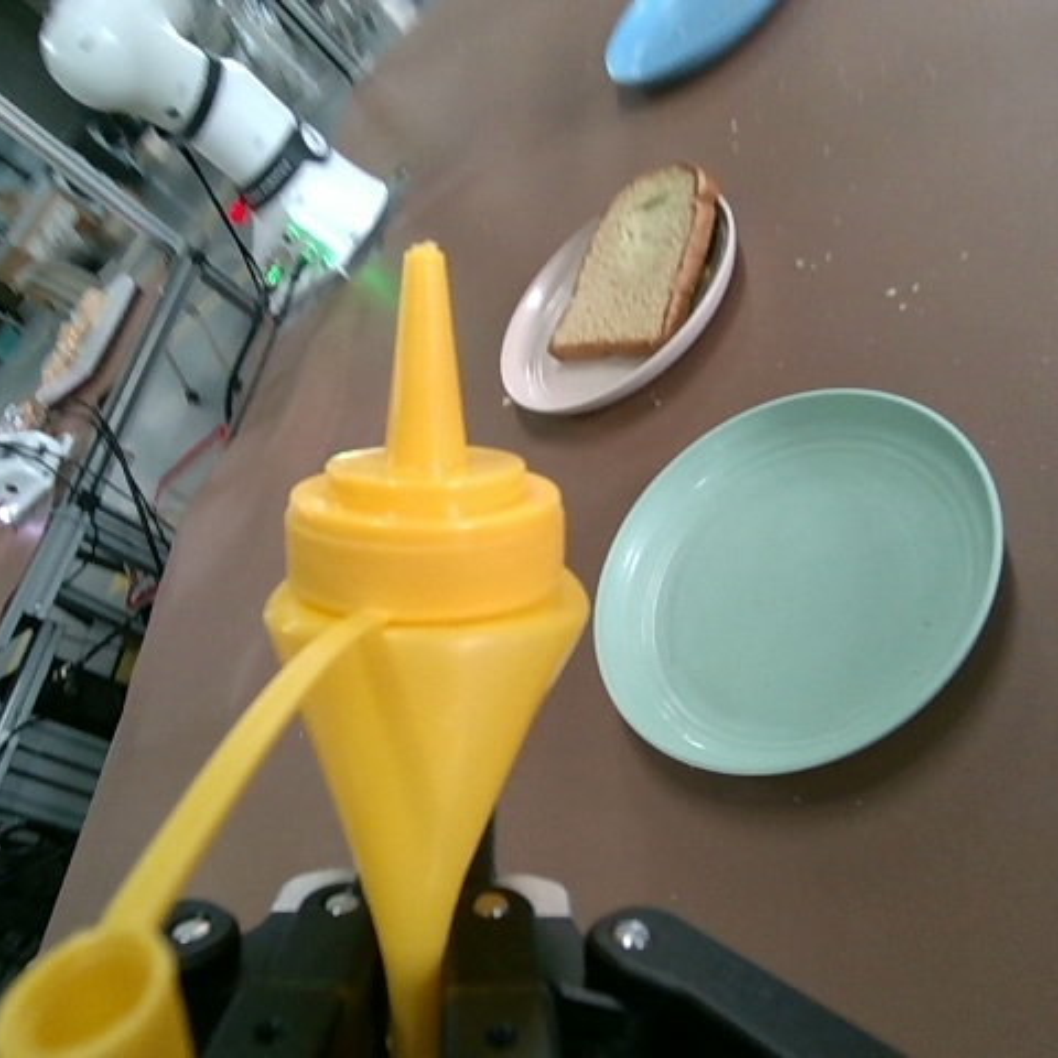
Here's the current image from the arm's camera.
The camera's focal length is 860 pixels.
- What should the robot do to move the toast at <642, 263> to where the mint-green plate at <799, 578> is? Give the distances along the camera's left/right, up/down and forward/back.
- 1.8 inches to the right; 8.2 inches down; 6.9 inches back
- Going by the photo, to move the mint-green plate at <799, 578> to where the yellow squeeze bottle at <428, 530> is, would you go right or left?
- left
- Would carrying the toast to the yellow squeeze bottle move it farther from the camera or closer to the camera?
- closer
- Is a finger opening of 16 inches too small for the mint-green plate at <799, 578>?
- no
